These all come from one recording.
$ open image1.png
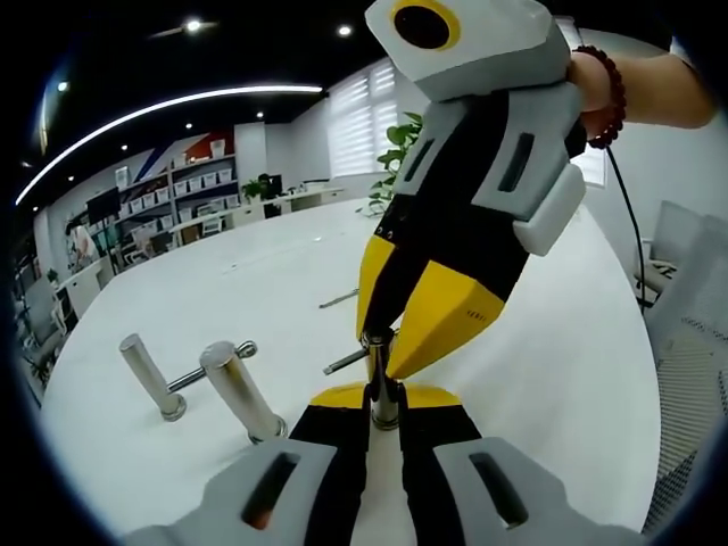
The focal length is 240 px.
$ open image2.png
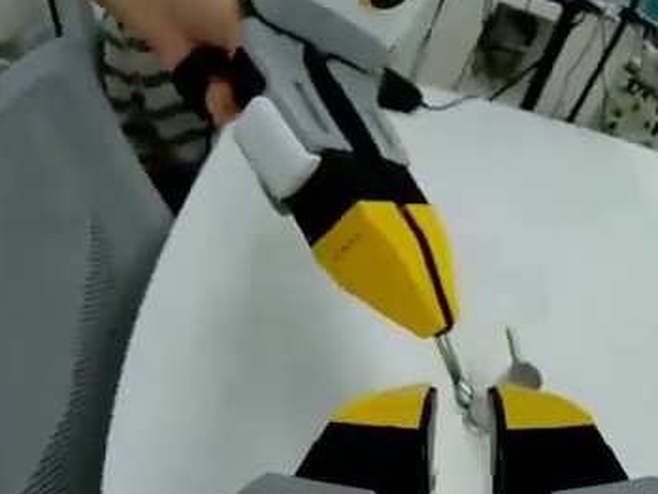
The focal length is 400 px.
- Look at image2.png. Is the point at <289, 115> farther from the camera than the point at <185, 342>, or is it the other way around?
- The point at <185, 342>
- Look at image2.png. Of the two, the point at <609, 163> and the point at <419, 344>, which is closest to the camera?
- The point at <419, 344>
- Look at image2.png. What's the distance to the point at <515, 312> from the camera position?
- 27.3 centimeters
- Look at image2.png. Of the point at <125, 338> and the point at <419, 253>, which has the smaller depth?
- The point at <419, 253>
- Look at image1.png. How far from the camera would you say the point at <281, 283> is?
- 30.6 centimeters
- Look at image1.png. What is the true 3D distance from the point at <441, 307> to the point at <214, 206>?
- 543.0 centimeters
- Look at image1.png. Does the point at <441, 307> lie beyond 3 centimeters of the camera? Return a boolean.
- True
